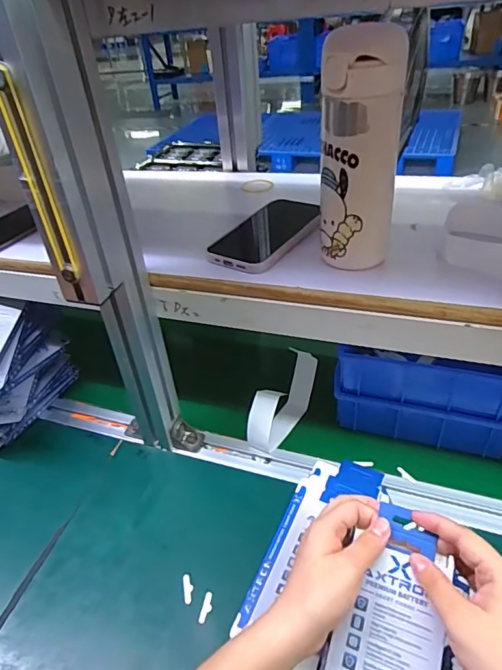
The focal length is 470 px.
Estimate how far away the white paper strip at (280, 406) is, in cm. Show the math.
Edge pixels: (316, 357), (249, 444)
Physical size ≈ 13.9 cm
Size in pixels = √((316 - 249)² + (444 - 357)²) = 110 px
Depth = focal length · physical size / size in pixels = 470 · 13.9 / 110 = 59.4 cm
